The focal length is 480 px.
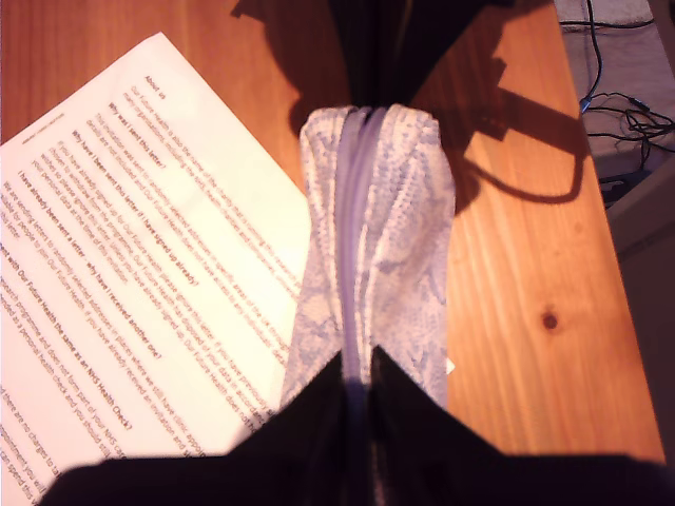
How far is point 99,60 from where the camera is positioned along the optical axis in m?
0.232

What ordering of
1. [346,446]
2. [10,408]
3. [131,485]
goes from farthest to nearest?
[10,408] > [346,446] > [131,485]

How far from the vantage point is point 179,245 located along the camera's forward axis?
8.39 inches

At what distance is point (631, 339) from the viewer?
7.93 inches

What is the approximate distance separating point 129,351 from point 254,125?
0.378 ft

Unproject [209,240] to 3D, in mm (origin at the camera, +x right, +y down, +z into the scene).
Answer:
(-61, -8, 213)

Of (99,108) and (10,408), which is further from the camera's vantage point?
(99,108)

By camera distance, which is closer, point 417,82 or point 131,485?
point 131,485

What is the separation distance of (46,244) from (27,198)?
0.079 ft

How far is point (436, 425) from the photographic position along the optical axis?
0.290 feet

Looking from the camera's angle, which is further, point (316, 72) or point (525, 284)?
point (316, 72)

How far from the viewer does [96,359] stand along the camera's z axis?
0.204 metres

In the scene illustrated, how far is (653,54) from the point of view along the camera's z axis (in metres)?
1.051

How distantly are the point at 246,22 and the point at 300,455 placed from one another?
0.219m

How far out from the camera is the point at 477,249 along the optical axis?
0.690 feet

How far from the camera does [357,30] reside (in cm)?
16.7

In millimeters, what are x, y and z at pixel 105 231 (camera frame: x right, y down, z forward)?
(-107, -12, 216)

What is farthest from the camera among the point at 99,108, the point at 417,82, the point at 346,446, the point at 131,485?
the point at 99,108

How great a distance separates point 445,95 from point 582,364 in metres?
0.134

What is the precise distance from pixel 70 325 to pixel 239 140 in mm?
110

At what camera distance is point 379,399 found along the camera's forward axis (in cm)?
10.7

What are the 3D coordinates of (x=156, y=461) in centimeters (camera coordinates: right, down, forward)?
(-2.3, 2.5, 5.9)

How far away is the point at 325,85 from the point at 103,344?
15.3 cm
